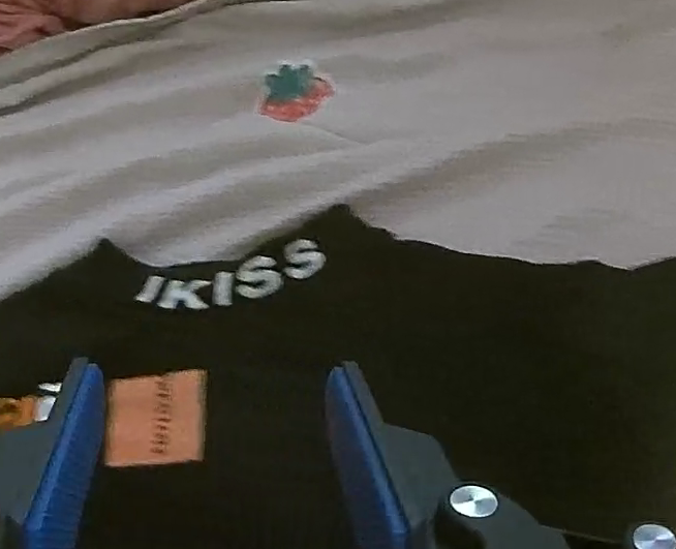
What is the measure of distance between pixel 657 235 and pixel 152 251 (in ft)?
0.86

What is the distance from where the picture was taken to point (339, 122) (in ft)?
1.21

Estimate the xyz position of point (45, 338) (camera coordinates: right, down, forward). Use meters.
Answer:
(-0.147, 0.035, 0.298)

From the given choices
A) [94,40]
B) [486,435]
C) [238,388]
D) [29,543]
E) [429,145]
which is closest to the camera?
[29,543]

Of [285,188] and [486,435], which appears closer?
[486,435]

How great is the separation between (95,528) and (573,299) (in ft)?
0.69

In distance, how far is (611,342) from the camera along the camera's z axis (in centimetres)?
23.6

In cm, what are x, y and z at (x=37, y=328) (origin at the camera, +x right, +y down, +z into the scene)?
(-15.5, 3.0, 30.5)

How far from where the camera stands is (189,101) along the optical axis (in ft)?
1.37

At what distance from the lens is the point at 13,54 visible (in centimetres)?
47.5

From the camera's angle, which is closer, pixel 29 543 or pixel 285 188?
pixel 29 543

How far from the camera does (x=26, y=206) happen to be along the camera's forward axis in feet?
1.23

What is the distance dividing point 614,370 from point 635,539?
16.5 centimetres

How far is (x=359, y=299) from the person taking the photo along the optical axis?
0.924 ft

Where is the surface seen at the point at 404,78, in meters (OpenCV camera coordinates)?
(0.045, -0.122, 0.387)

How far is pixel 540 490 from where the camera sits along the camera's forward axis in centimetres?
20.6

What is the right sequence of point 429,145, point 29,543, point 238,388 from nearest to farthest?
point 29,543, point 238,388, point 429,145

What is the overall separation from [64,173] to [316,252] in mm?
208

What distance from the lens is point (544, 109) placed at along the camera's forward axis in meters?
0.34

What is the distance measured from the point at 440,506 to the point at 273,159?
29.7 cm

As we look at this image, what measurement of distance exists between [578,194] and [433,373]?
0.12 meters

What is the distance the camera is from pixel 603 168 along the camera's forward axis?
1.004ft
